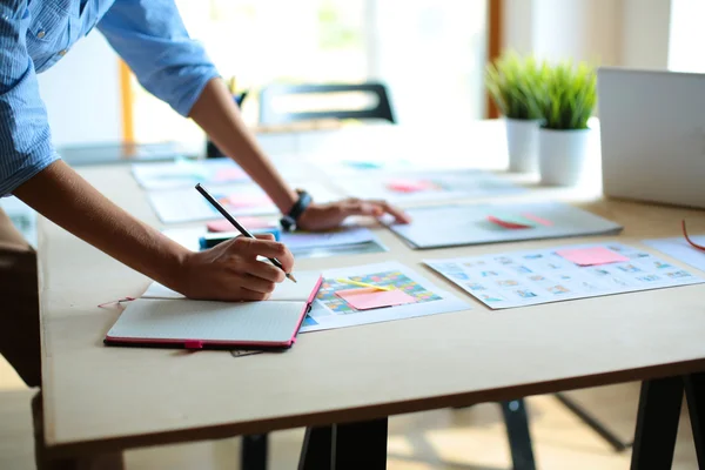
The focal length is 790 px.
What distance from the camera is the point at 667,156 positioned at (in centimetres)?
146

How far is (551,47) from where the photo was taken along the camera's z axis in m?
3.08

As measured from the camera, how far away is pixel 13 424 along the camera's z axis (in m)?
2.09

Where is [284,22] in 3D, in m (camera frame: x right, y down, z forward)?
(-0.32, -1.00, 3.73)

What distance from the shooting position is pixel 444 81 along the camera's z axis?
3.72 m

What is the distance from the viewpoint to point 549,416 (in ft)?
7.09

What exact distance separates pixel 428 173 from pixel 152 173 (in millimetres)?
650

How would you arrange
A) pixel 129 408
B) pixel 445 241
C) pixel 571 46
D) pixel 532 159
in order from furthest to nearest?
pixel 571 46
pixel 532 159
pixel 445 241
pixel 129 408

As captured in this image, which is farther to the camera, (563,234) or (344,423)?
(563,234)

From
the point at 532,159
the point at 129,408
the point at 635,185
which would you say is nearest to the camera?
the point at 129,408

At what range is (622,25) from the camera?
288 cm

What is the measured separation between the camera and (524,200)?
157cm

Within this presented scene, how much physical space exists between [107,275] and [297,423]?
1.74ft

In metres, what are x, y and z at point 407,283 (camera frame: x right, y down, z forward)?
(0.07, 0.07, 1.07)

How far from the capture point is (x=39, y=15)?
1070 millimetres

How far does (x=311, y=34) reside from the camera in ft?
12.4

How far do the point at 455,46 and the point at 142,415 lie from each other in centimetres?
317

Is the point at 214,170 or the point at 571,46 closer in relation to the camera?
the point at 214,170

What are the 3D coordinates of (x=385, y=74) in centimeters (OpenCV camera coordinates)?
(16, -75, 370)

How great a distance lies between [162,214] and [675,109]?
95 cm

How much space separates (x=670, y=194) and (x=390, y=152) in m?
0.85

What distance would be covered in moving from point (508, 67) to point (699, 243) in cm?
69
